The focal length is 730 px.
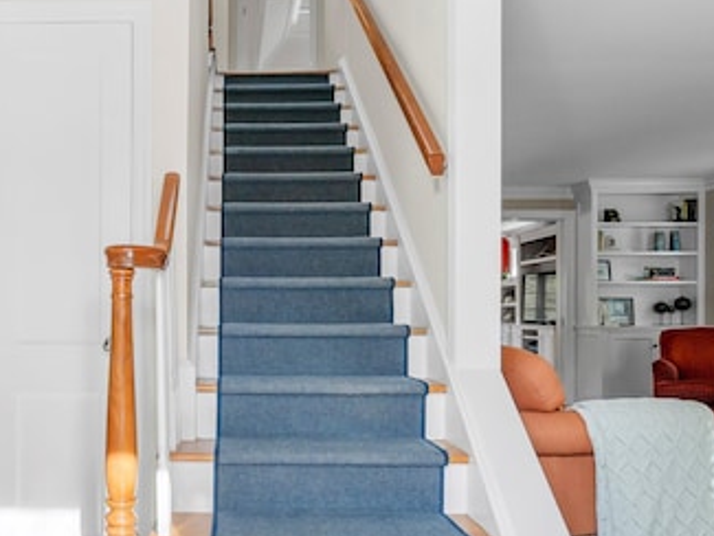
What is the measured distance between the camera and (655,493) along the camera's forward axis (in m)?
2.96

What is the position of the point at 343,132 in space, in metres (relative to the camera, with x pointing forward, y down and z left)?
(4.31, -0.77, 0.10)

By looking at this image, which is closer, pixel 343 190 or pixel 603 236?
pixel 343 190

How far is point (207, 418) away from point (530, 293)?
8.11 meters

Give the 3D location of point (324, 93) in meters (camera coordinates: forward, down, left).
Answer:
(4.81, -1.12, 0.24)

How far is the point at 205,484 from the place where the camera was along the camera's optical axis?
2217 millimetres

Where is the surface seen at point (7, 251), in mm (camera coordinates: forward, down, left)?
(2417, -64, 1240)

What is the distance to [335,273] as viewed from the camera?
129 inches

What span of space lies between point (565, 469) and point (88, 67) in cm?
238

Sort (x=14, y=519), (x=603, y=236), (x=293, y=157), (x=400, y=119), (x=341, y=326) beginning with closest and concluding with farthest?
1. (x=14, y=519)
2. (x=341, y=326)
3. (x=400, y=119)
4. (x=293, y=157)
5. (x=603, y=236)

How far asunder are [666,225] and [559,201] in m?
1.10

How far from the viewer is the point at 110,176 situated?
2507 millimetres

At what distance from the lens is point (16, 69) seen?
247cm

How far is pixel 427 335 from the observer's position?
282 cm

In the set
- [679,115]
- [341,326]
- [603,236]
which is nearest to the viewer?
[341,326]

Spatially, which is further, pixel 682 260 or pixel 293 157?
pixel 682 260

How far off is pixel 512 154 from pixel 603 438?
4.46 m

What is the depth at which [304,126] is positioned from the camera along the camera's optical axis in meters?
4.23

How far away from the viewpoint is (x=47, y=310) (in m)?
2.43

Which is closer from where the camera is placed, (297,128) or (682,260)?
(297,128)

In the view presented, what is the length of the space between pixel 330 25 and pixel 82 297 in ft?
12.4

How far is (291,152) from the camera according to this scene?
401 centimetres

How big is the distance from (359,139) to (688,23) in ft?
5.72
